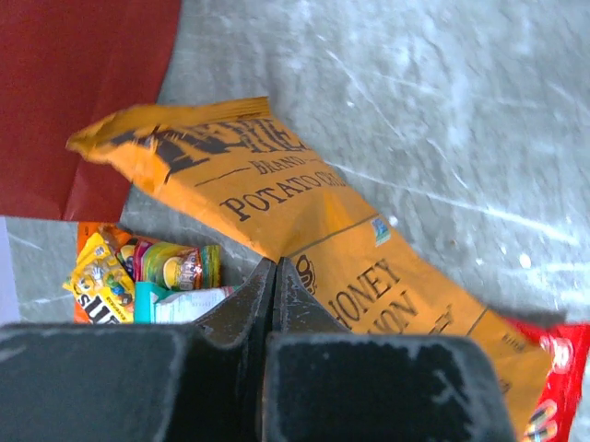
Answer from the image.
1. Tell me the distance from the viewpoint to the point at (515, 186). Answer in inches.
Approximately 9.8 inches
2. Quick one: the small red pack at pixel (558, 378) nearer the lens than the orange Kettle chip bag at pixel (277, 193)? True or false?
False
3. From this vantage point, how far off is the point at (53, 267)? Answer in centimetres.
Approximately 43.3 centimetres
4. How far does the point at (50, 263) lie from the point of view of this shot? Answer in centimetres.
Approximately 43.5 centimetres
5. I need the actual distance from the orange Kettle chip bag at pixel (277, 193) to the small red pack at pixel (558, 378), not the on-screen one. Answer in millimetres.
Approximately 218 millimetres
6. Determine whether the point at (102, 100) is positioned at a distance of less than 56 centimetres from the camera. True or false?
True
